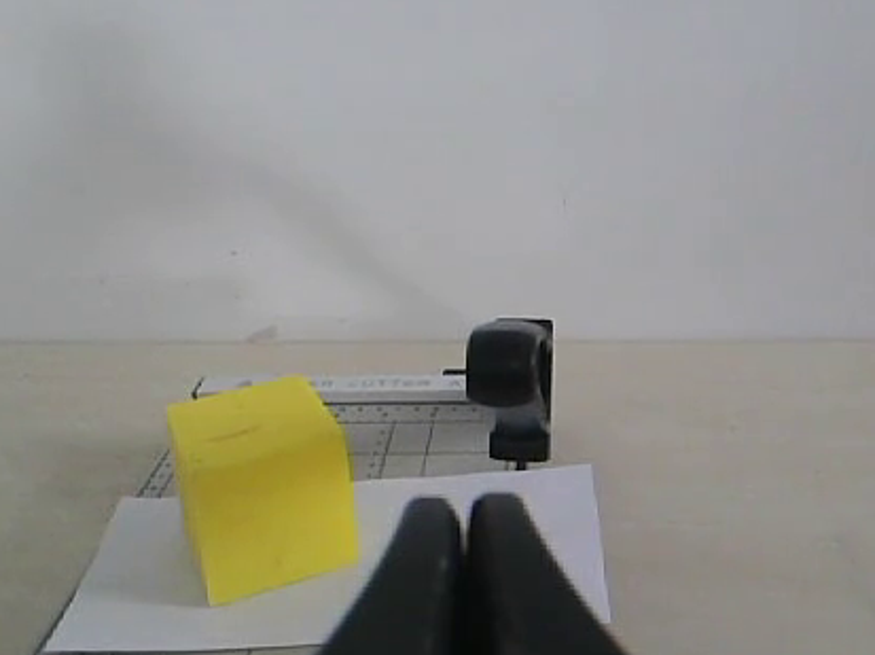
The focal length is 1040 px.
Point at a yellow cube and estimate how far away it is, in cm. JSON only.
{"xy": [263, 461], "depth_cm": 40.0}
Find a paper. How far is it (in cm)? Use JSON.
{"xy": [140, 594], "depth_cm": 41.8}
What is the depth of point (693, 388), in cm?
63.0
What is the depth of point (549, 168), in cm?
65.2
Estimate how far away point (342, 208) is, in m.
0.68
